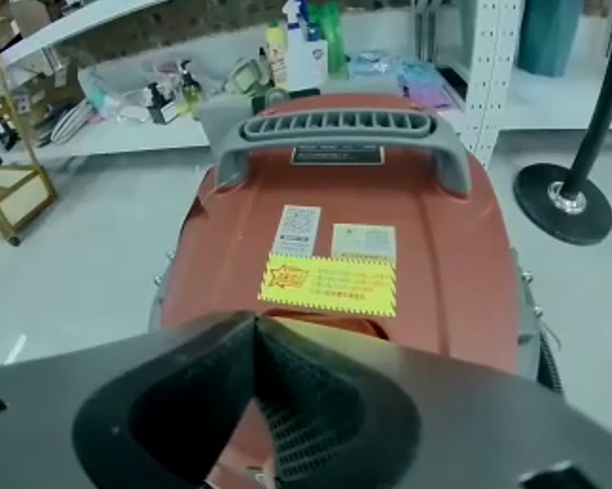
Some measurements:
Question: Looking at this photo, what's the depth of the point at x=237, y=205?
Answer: about 17.4 cm

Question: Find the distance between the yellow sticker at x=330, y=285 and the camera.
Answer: about 14.5 cm

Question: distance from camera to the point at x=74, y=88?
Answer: about 100.9 cm

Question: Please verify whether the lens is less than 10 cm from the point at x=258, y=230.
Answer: no

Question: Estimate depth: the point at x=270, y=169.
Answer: about 18.1 cm

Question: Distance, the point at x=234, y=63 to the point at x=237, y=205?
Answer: about 124.9 cm

